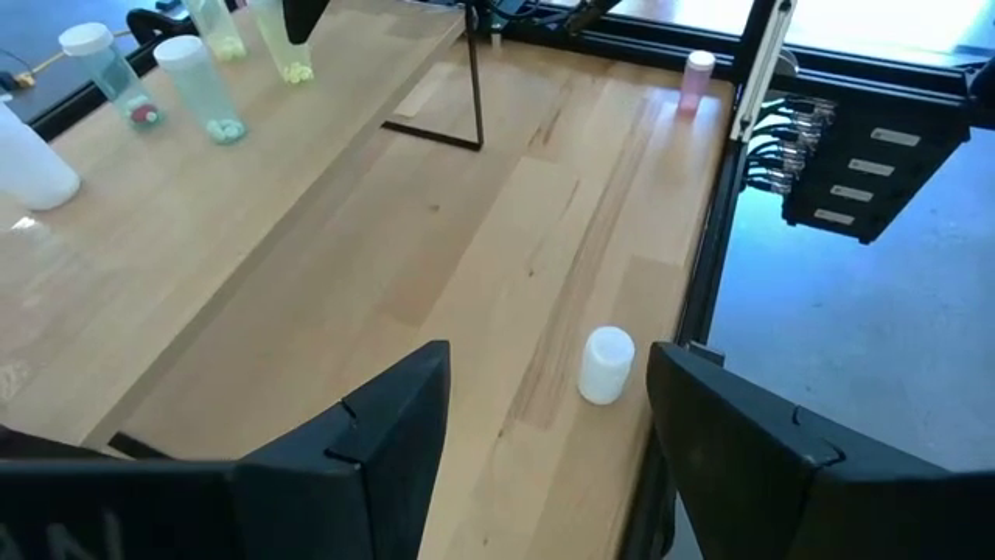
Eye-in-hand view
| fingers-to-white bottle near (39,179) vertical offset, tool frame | 1.4 cm up |
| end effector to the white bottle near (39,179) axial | 19.5 cm |
